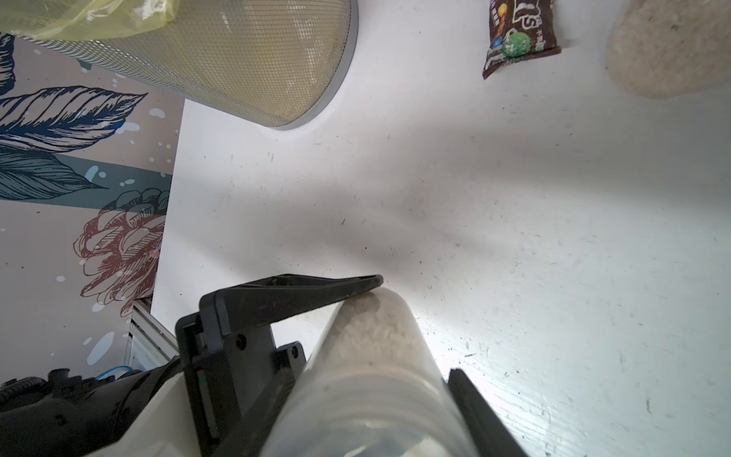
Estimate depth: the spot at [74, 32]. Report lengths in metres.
0.181m.
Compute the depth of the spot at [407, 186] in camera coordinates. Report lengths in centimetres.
29.0cm.
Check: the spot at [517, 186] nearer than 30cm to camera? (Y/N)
Y.
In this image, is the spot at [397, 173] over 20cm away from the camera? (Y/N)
Y.
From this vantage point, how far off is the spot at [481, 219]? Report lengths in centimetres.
25.0cm.
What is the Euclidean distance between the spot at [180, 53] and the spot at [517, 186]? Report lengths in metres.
0.304m.
